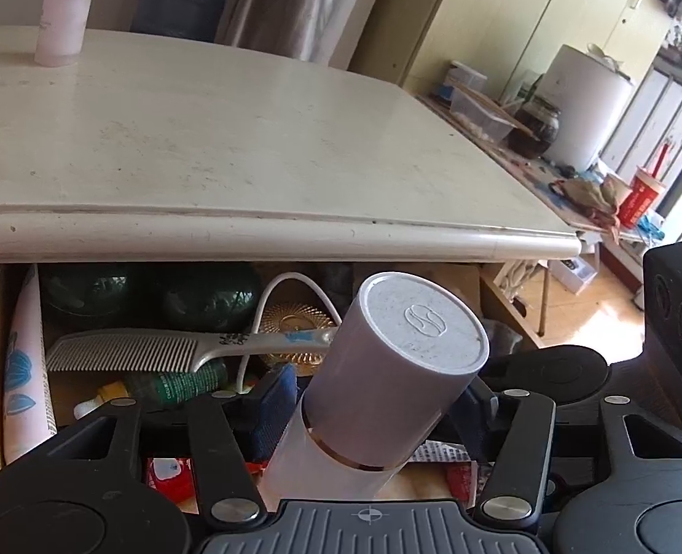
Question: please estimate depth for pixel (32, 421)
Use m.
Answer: The depth of pixel (32, 421) is 0.18 m.

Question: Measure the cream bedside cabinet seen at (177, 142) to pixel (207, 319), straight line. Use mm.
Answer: The distance of the cream bedside cabinet seen at (177, 142) from pixel (207, 319) is about 111 mm.

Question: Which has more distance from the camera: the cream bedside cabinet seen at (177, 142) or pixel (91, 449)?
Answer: From the camera's viewpoint, the farther of pixel (91, 449) and the cream bedside cabinet seen at (177, 142) is the cream bedside cabinet seen at (177, 142).

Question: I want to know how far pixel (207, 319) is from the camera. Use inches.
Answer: The estimated depth of pixel (207, 319) from the camera is 11 in.

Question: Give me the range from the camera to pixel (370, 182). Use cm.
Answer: From the lens, pixel (370, 182) is about 31 cm away.

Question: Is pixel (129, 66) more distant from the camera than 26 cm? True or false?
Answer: True.

